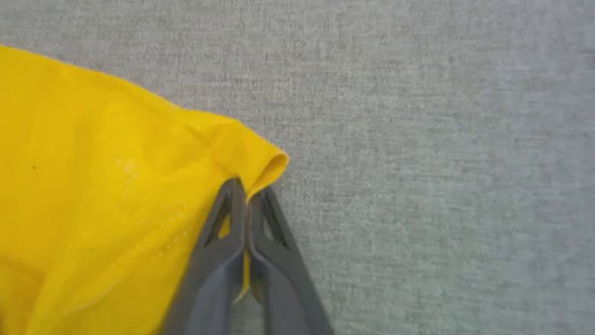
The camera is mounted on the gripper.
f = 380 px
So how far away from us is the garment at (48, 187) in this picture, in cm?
10.0 centimeters
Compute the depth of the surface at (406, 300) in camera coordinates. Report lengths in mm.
92 millimeters
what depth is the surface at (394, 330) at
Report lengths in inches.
3.6 inches
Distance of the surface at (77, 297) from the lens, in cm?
8.5 centimeters
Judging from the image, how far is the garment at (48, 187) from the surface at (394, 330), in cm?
9.8 centimeters
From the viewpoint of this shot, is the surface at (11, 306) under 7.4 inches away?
yes
